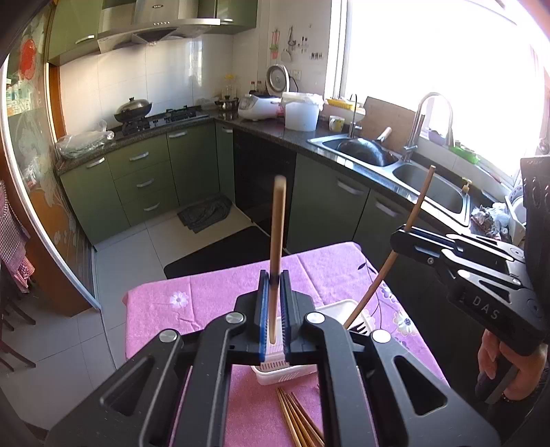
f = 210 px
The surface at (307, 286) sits 0.44 m from the camera.
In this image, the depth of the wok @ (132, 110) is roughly 1.11 m.
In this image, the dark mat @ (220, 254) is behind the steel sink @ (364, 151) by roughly 0.57 m.
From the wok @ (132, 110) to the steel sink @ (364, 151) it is 1.54 m.
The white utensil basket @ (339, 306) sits 0.24 m from the camera.
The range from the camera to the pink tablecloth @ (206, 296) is 0.41 m.
